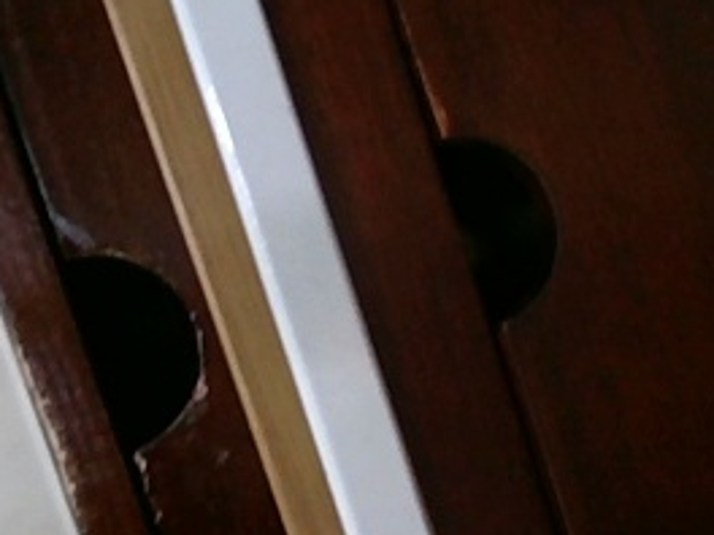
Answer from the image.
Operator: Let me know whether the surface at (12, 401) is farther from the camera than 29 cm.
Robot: No.
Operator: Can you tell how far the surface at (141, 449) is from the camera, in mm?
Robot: 208 mm.
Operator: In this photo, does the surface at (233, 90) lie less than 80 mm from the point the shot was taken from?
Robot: No.
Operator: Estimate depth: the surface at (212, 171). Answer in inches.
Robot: 8.1 in.
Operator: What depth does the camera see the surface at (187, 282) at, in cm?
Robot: 21.0 cm.
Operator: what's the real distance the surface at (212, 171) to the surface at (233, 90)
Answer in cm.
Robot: 2.6 cm.
